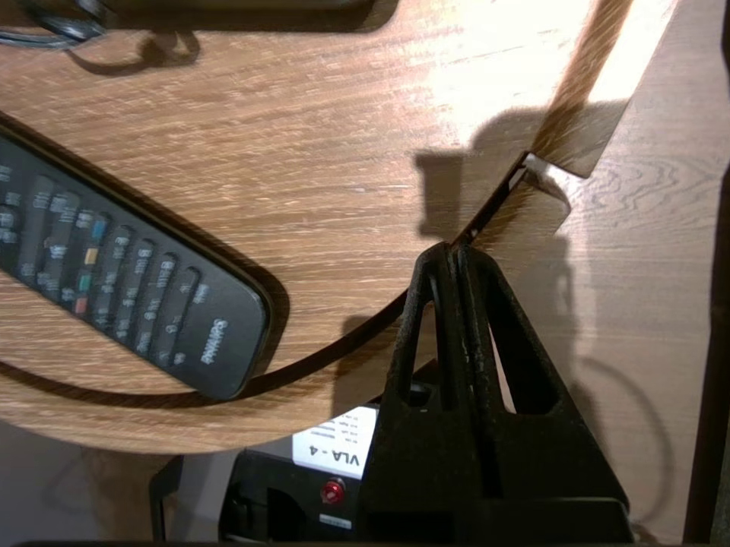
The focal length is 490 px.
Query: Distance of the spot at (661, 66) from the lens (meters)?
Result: 0.602
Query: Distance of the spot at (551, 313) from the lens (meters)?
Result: 0.708
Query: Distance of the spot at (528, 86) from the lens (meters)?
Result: 0.133
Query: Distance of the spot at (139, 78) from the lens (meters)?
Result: 0.177
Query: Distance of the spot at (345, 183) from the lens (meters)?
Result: 0.156
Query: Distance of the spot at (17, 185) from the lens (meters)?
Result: 0.179
